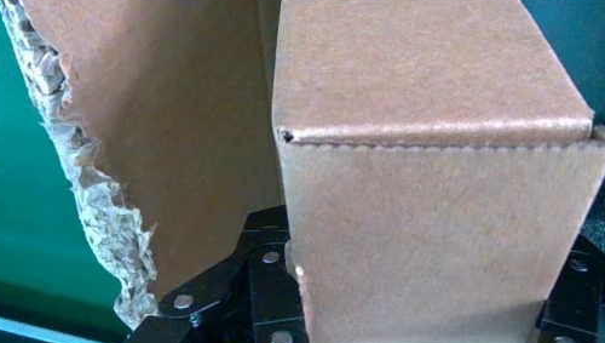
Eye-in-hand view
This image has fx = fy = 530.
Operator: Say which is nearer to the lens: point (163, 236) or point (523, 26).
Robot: point (523, 26)
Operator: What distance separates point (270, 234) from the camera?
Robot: 14.3 centimetres
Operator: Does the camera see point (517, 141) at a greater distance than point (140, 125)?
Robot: no
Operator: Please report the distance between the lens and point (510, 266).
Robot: 10.4 centimetres
